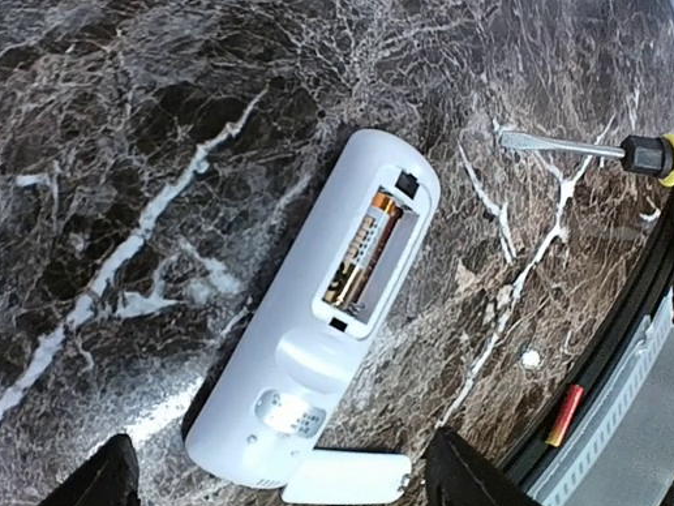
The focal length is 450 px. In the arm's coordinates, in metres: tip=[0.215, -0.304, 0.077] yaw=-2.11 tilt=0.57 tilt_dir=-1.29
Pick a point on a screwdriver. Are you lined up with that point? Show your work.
Screwdriver: at (636, 155)
Where the gripper would land: (213, 376)
Offset right in the picture ≈ 0.122 m
Offset up in the picture ≈ 0.073 m
Picture right, in the arm's axes = (cos(yaw), sin(yaw)) = (cos(-2.11), sin(-2.11)) = (-0.513, -0.858)
Picture up, in the arm's axes = (-sin(yaw), cos(yaw)) = (0.858, -0.513)
Move = offset right × picture right + offset up × picture up = 0.122 × (-0.513, -0.858) + 0.073 × (0.858, -0.513) = (0.000, -0.142) m
Goal = tip + move = (0.215, -0.304) + (0.000, -0.142) = (0.215, -0.446) m
Length of the move = √(0.000² + (-0.142)²) = 0.142 m
Lined up (within 0.02 m)? 0.142 ≥ 0.02, so no
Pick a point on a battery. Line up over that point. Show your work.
Battery: at (364, 251)
Where the gripper would land: (213, 376)
Offset right in the picture ≈ 0.051 m
Offset up in the picture ≈ 0.042 m
Picture right, in the arm's axes = (cos(yaw), sin(yaw)) = (cos(-2.11), sin(-2.11)) = (-0.513, -0.858)
Picture up, in the arm's axes = (-sin(yaw), cos(yaw)) = (0.858, -0.513)
Move = offset right × picture right + offset up × picture up = 0.051 × (-0.513, -0.858) + 0.042 × (0.858, -0.513) = (0.010, -0.065) m
Goal = tip + move = (0.215, -0.304) + (0.010, -0.065) = (0.225, -0.369) m
Length of the move = √(0.010² + (-0.065)²) = 0.066 m
Already lined up (within 0.02 m)? 0.066 ≥ 0.02, so no
